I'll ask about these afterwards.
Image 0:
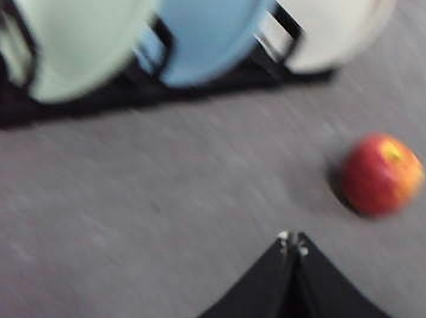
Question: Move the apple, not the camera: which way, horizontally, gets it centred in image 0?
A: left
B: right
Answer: A

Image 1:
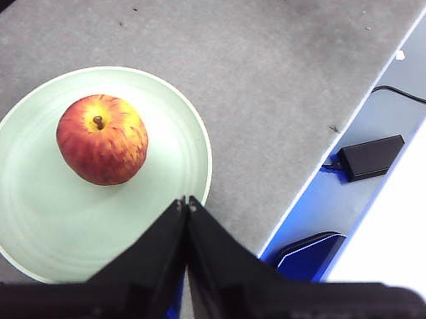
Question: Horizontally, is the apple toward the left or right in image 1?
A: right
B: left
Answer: B

